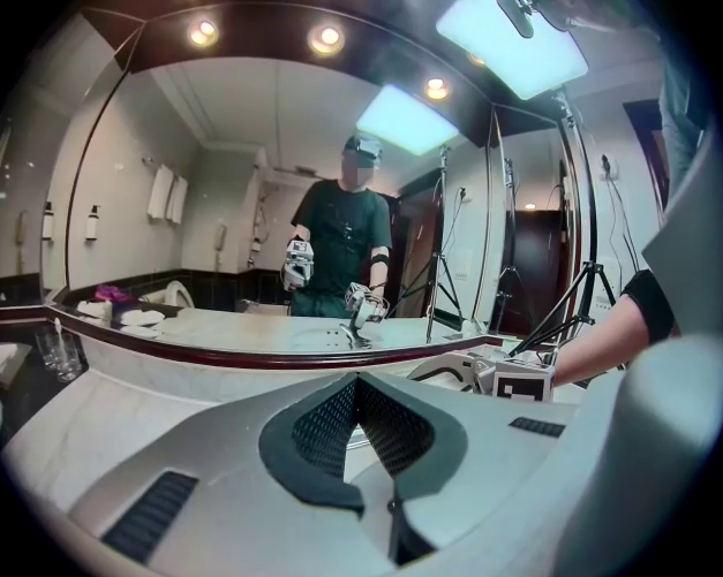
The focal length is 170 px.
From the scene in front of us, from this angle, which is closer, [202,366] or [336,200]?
[202,366]

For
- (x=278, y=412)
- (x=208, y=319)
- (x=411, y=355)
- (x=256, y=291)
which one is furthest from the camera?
(x=256, y=291)

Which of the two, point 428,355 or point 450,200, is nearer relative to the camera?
point 428,355

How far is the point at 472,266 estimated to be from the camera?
37.16 inches

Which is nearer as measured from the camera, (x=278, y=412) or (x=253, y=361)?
(x=278, y=412)

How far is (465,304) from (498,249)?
1.221 feet

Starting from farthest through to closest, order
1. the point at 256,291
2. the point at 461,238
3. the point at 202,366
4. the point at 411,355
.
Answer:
the point at 256,291, the point at 461,238, the point at 411,355, the point at 202,366

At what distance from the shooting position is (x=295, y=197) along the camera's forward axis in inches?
80.98

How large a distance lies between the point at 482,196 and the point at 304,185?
2.094 m

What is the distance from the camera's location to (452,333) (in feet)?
3.002

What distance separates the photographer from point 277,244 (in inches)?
82.42

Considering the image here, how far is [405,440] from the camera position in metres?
0.066

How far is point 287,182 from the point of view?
196.4 centimetres

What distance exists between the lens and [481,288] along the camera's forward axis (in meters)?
0.882

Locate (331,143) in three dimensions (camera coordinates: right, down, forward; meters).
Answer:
(-0.278, -1.395, 1.358)

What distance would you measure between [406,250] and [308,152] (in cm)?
153.7

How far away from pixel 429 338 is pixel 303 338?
50.2cm

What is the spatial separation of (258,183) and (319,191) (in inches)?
52.43

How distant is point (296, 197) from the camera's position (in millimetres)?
2066

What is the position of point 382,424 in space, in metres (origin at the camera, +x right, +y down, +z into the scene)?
(0.012, 0.075, 0.081)

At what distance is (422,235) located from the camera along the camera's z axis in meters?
1.786

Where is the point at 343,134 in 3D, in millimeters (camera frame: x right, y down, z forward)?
(-155, -1383, 1239)

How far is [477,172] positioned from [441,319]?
100.4cm
